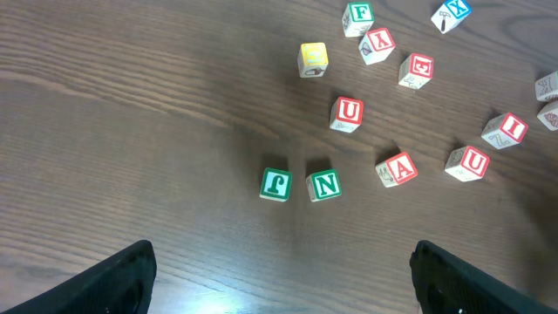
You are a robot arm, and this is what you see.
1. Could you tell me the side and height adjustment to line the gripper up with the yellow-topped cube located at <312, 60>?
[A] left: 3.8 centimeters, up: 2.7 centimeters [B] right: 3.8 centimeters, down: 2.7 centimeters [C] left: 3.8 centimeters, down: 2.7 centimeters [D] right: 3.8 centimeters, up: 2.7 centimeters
[D]
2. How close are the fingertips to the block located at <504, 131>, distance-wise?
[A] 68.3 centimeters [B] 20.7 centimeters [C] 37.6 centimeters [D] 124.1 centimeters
[C]
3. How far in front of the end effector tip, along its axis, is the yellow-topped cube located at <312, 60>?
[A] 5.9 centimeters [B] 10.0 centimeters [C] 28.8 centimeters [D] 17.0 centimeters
[C]
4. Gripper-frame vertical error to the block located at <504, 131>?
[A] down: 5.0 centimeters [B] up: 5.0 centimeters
[A]
